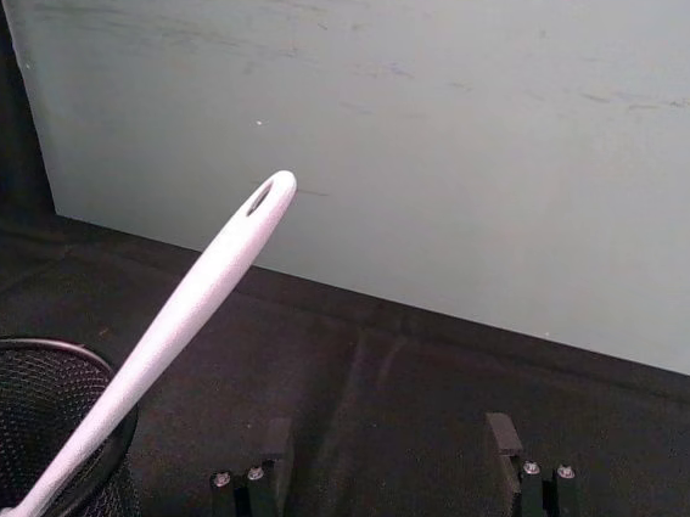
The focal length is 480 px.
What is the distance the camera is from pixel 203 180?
760mm

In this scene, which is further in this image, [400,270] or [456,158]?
[400,270]

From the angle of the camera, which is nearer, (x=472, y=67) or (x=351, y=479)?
(x=351, y=479)

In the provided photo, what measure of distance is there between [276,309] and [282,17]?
16.86 inches

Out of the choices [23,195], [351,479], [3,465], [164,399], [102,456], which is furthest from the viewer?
[23,195]

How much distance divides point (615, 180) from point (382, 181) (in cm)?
29.5

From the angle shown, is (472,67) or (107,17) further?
(107,17)

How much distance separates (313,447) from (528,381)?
150mm

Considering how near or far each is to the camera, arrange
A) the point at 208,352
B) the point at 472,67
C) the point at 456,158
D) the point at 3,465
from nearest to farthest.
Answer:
the point at 3,465 → the point at 208,352 → the point at 472,67 → the point at 456,158

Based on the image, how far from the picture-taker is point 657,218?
58.4 centimetres

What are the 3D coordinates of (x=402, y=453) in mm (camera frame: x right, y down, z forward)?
(32, 109, 267)

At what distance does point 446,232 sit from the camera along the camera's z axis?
67.7cm

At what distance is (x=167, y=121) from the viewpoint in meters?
0.732

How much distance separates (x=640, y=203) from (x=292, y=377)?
0.506 meters

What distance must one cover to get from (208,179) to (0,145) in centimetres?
34.7

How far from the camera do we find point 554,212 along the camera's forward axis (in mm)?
618

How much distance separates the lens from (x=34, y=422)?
183 mm

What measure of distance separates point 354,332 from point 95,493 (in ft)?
0.762

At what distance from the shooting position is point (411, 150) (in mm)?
637

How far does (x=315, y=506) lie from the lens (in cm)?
24.1

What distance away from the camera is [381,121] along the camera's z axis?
2.074 feet

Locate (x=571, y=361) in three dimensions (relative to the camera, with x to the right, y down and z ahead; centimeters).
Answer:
(16.1, 7.3, 33.5)

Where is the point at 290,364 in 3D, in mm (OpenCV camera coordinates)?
(-36, 70, 318)
